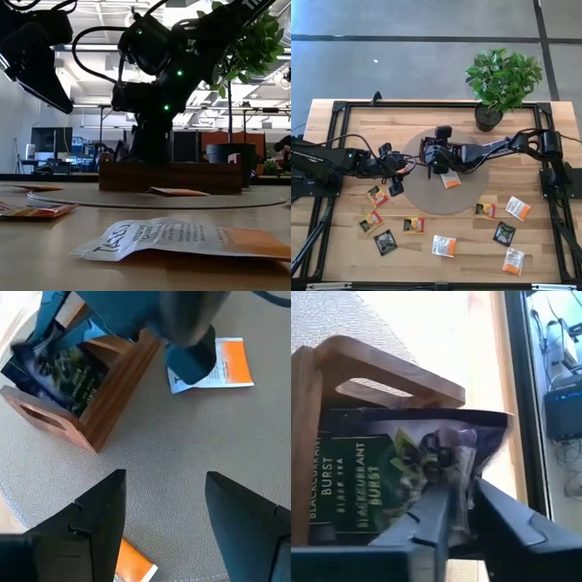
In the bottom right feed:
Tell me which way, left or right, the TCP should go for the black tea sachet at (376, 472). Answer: Left.
